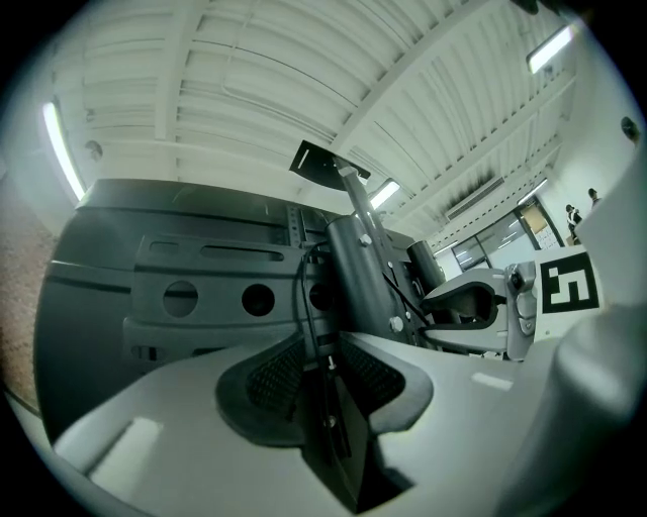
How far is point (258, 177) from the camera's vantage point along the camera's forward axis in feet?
4.777

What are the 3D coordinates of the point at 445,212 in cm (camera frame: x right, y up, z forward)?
(269.9, 103.1, 276.7)

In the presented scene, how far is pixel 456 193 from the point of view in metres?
2.230

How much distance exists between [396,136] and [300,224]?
1784 millimetres

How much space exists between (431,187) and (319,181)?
7.912ft

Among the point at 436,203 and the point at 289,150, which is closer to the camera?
the point at 289,150

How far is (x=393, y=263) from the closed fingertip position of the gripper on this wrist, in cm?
19.7

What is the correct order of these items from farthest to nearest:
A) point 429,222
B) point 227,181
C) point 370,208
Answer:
1. point 429,222
2. point 227,181
3. point 370,208

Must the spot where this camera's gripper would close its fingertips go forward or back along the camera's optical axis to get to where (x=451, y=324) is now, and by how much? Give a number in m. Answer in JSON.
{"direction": "forward", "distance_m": 0.023}

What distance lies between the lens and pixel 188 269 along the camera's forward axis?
0.106 metres

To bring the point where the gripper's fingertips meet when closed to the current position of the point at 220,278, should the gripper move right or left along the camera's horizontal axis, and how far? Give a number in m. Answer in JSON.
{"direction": "left", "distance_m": 0.097}

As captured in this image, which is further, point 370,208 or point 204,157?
point 204,157

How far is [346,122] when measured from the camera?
1.098m

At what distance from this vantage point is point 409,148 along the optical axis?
140.6 centimetres

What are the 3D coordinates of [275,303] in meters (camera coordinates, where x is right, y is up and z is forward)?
(-0.045, -0.042, 0.138)

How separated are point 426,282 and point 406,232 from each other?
3.528 meters

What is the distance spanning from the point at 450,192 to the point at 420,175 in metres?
1.039

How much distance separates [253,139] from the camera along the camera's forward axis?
3.537 ft

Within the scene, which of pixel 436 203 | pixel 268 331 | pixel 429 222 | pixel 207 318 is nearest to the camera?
pixel 207 318

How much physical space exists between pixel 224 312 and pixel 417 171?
2.459 metres

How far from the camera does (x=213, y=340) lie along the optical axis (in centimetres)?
9.6

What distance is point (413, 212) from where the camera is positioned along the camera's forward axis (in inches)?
90.20

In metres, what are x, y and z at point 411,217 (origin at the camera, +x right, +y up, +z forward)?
(1.769, 0.829, 2.735)

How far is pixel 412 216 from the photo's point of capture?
8.900ft

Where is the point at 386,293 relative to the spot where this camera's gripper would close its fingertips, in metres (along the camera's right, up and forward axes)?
(0.056, 0.019, 0.035)

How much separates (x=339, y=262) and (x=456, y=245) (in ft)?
19.454
